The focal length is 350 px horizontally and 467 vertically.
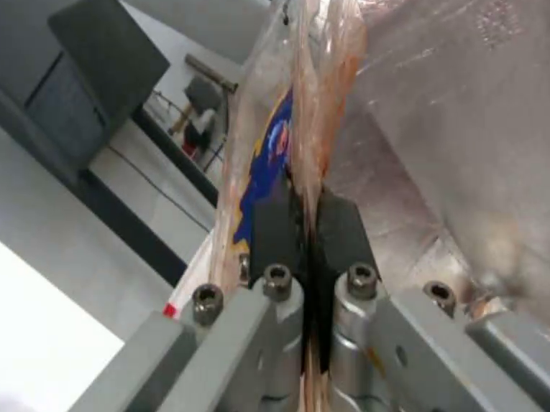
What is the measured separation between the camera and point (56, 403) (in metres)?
0.76

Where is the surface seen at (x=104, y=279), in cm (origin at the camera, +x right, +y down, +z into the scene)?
(-38.9, 12.6, 79.2)

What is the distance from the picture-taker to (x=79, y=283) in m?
0.73

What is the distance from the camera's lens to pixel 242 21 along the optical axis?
152.2cm

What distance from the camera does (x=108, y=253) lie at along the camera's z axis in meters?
0.84

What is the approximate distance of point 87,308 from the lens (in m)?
0.72

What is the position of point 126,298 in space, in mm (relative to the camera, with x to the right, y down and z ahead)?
(-347, 164, 816)

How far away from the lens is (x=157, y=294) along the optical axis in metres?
0.90

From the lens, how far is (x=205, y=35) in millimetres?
1613

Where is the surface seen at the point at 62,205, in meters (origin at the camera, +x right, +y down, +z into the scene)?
(-0.492, -0.001, 0.796)

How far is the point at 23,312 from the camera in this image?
0.68 meters

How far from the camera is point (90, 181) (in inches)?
29.08
